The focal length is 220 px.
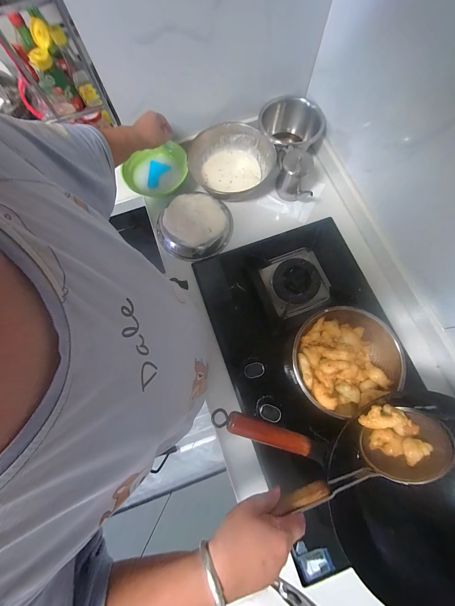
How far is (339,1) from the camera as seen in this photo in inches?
18.98

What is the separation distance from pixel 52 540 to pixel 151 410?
108 millimetres

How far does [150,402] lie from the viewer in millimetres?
247

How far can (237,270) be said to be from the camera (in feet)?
2.085

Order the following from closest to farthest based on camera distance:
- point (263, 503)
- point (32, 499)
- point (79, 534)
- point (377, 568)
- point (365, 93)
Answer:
1. point (32, 499)
2. point (79, 534)
3. point (263, 503)
4. point (377, 568)
5. point (365, 93)

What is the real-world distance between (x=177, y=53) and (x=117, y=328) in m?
0.705

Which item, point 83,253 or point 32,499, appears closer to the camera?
point 32,499

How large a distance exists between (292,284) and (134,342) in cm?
45.2

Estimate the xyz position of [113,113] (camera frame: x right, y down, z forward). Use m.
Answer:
(-0.330, -0.548, 0.650)

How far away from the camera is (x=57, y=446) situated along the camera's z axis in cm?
16.2

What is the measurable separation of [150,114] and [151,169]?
18.7 cm

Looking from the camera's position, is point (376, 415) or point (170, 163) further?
point (170, 163)

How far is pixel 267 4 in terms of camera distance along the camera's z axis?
0.529 m

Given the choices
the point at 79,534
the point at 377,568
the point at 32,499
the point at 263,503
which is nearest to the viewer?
the point at 32,499

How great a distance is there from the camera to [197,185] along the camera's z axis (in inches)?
26.18

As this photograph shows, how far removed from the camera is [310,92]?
2.263 ft

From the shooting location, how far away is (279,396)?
0.551 meters

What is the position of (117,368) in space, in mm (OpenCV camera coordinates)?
(-109, 65, 221)

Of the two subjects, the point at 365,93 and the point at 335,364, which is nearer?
the point at 335,364

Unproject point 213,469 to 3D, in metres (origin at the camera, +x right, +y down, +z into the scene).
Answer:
(-0.072, 0.880, 1.186)

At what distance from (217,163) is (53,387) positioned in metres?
0.765

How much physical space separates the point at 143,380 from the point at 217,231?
1.613 feet

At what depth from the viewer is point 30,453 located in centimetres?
14.8
